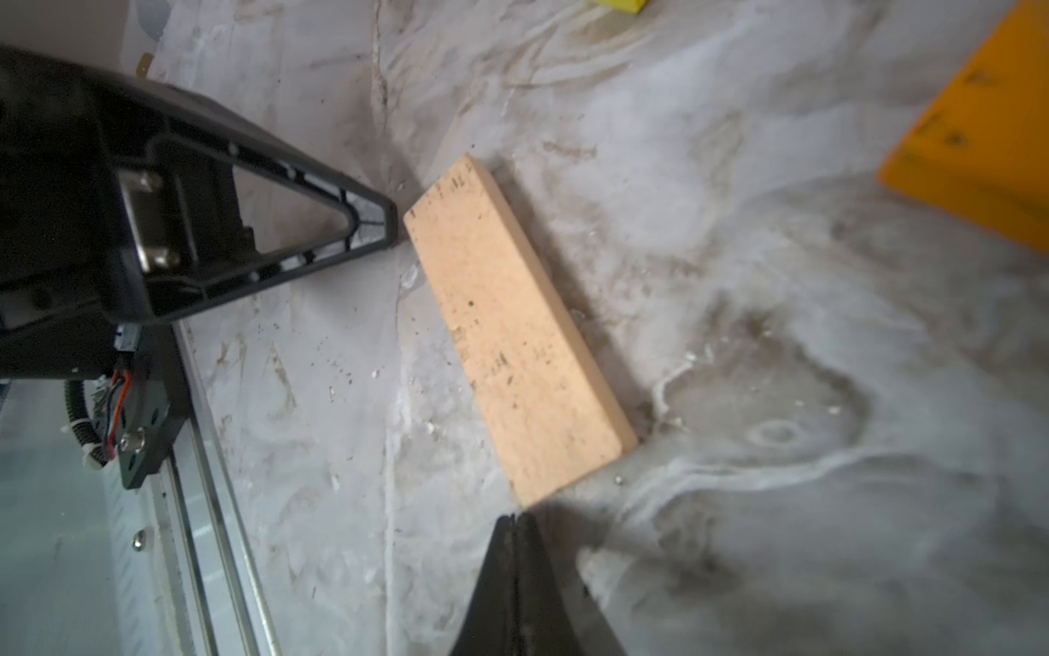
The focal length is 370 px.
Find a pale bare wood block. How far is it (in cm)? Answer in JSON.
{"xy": [559, 427], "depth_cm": 8.2}
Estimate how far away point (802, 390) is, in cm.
7.3
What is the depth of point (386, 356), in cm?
13.4
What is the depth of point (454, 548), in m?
0.108
